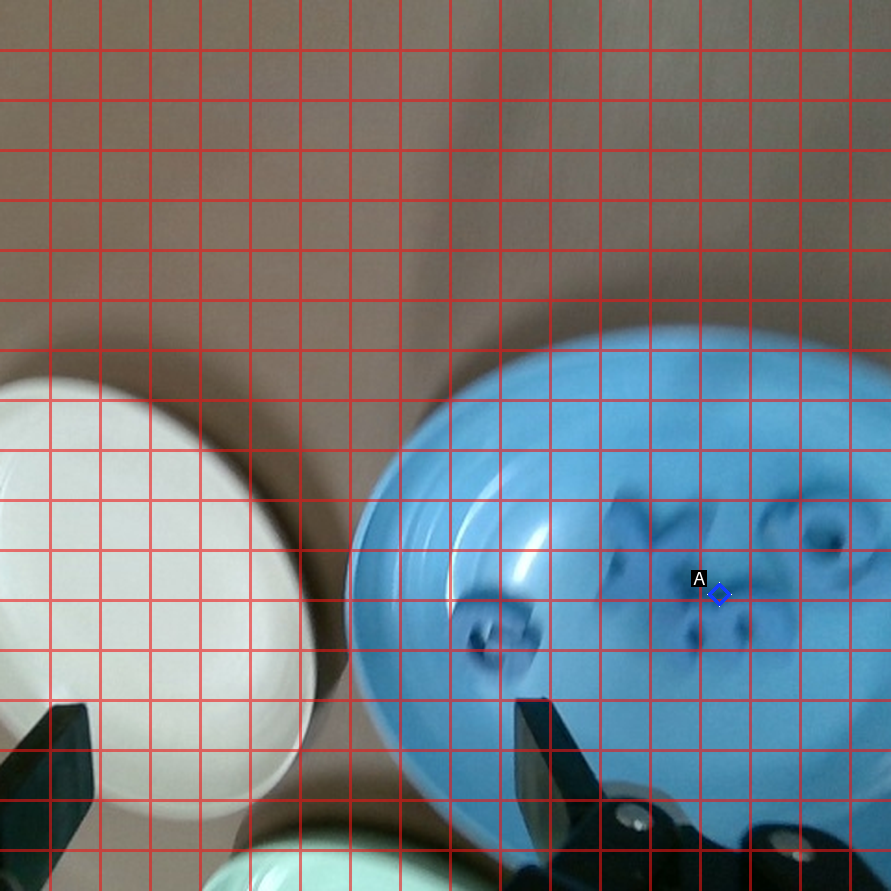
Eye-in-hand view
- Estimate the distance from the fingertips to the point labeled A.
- 13.7 centimeters
